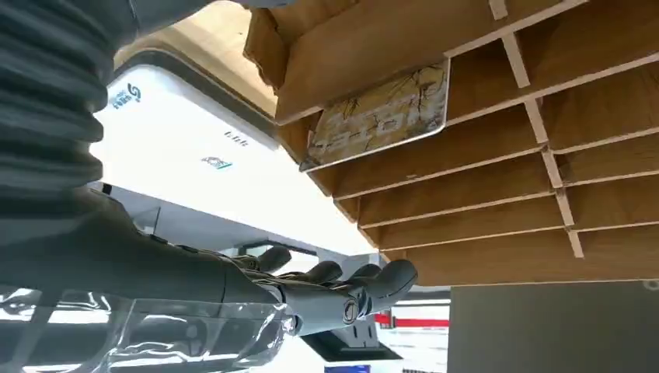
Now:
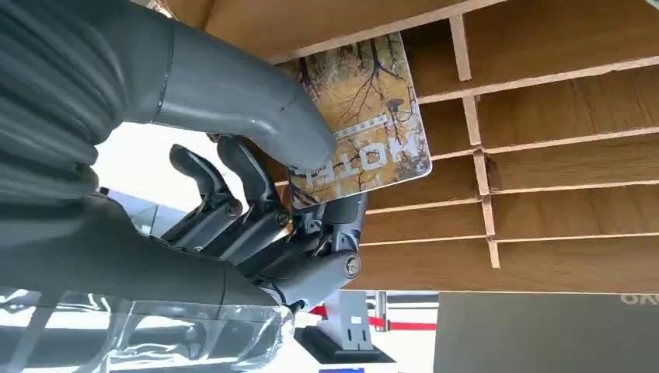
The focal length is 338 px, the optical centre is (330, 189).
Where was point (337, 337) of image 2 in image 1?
[343, 335]
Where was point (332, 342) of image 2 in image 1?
[339, 340]
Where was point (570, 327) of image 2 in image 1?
[591, 321]
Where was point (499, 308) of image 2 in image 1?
[514, 302]
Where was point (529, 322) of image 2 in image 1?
[547, 316]
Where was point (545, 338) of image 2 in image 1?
[565, 332]
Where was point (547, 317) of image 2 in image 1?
[566, 310]
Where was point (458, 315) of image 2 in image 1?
[470, 310]
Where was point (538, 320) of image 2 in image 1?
[556, 314]
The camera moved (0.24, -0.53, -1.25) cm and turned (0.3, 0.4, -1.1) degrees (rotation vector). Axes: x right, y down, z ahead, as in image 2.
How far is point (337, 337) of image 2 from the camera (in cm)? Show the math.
In image 1: (343, 335)
Lens distortion: small
Corrected for the turn = (343, 335) rotated by (-0.3, -0.4, 1.1) degrees = (338, 337)
Disparity in x = 338 - 337 = 1 px, too small to triangulate
Depth by eye ≈ 146.3 cm
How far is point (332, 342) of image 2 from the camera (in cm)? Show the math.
In image 1: (339, 340)
Lens distortion: small
Corrected for the turn = (339, 340) rotated by (-0.3, -0.4, 1.1) degrees = (334, 342)
Disparity in x = 334 - 332 = 2 px, too small to triangulate
Depth by eye ≈ 147.1 cm
